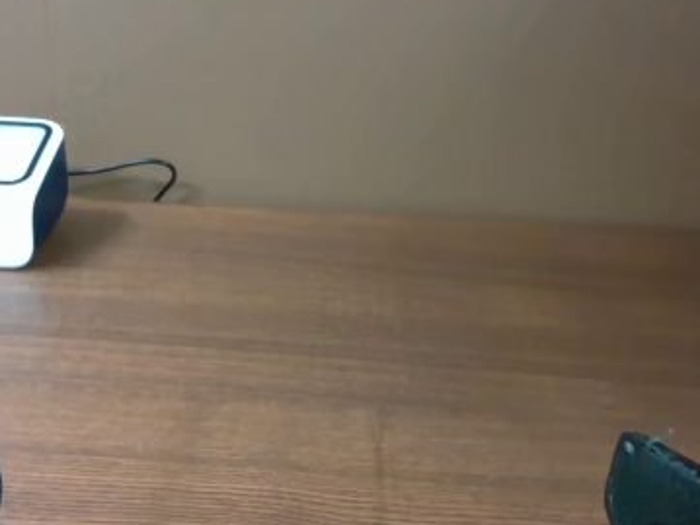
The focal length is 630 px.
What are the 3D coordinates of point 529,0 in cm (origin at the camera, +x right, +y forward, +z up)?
(15.8, 55.8, 23.1)

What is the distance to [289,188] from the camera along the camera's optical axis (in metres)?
0.624

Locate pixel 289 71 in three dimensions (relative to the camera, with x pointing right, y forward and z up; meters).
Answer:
(-0.056, 0.570, 0.176)

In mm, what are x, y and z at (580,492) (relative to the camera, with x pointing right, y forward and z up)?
(119, 345, -120)

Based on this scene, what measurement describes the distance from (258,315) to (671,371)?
28.7 cm

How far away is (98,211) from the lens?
581 millimetres

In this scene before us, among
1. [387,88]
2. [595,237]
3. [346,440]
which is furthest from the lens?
[595,237]

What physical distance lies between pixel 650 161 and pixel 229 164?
413 millimetres

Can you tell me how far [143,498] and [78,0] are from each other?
1.414ft

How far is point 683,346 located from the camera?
1.571 feet

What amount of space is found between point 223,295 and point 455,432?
20.0cm

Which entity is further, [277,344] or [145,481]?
[277,344]

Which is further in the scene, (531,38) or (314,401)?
(531,38)

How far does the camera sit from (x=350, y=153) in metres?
0.611

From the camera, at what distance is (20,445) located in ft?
1.077

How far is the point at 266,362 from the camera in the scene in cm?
41.3

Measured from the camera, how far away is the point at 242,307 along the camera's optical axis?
466 millimetres

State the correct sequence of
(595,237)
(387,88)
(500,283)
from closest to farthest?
(500,283), (387,88), (595,237)

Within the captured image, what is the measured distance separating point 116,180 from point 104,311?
20.8 cm

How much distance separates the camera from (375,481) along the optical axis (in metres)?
0.337

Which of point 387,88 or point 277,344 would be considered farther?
point 387,88

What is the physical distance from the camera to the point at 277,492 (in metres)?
0.323

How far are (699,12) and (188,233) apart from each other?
19.55 inches
